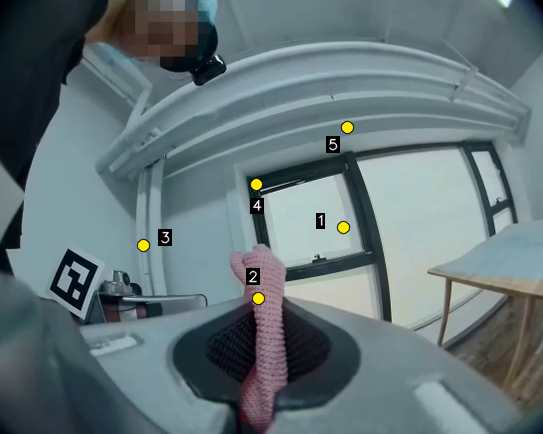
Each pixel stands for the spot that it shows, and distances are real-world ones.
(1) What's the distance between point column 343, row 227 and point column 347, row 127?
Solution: Just about 79.1 cm.
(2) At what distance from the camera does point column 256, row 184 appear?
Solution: Point column 256, row 184 sits about 131.4 cm away.
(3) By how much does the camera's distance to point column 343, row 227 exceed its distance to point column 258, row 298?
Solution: by 109.4 cm
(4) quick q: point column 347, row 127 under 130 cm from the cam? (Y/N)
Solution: Y
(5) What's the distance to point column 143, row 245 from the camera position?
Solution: About 90.3 cm from the camera.
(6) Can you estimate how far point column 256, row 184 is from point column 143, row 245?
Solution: Around 104.3 cm.
